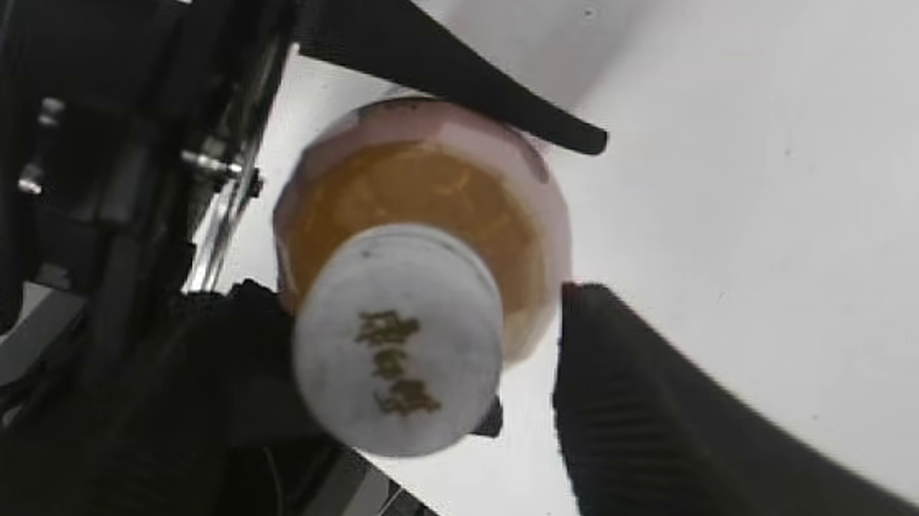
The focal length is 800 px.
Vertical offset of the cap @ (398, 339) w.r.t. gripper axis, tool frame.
7mm up.

